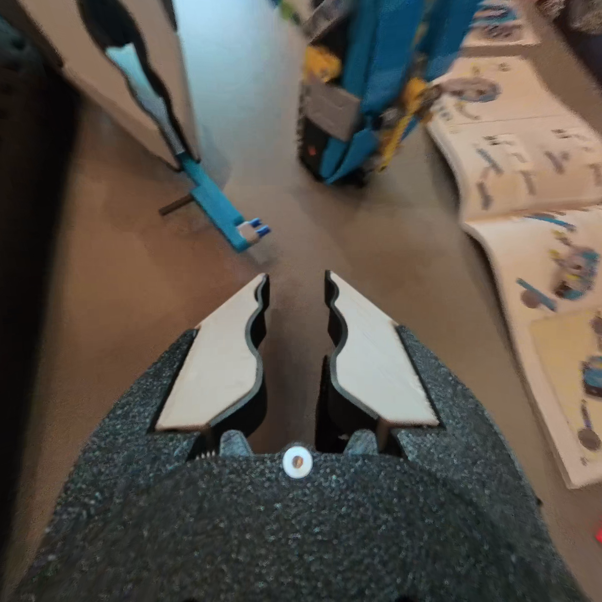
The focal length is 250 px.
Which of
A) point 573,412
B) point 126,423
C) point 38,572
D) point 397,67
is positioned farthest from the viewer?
point 573,412

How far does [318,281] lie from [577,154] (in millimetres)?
235

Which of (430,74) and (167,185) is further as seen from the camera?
(167,185)

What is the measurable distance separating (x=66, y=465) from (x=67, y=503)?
0.129m

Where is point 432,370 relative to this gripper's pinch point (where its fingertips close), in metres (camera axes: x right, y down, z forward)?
(0.041, 0.036, -0.076)

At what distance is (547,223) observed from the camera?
192 mm

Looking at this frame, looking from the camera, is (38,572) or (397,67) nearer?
(38,572)

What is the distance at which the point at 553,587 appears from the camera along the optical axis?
0.040 m

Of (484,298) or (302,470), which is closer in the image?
(302,470)

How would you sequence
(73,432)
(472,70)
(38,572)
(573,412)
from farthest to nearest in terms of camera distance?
1. (472,70)
2. (573,412)
3. (73,432)
4. (38,572)

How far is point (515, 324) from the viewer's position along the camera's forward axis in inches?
6.82

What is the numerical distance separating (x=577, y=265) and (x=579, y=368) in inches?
2.88

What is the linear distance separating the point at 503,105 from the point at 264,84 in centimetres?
21.7

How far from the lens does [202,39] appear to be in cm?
23.3

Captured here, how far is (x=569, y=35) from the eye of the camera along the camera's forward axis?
0.271 m

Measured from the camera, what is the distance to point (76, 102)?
7.96 inches

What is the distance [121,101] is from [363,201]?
16.4 centimetres

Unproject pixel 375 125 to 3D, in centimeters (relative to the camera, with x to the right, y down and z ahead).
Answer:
(3.9, -9.3, 13.3)

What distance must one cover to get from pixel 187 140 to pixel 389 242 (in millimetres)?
155

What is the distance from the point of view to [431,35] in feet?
0.389

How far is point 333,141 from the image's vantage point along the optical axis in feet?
0.530

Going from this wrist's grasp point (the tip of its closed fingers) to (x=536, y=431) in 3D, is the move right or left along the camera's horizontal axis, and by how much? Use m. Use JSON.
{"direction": "right", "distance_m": 0.152}

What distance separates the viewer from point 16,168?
16.2cm

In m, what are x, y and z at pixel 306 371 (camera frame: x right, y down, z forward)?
(0.004, 0.045, 0.161)

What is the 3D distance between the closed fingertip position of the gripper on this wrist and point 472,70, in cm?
28.6

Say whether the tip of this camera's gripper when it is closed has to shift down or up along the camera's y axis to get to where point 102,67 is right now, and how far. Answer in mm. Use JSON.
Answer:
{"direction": "up", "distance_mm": 107}

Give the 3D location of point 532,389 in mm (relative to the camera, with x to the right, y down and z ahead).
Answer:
(152, 58, 166)
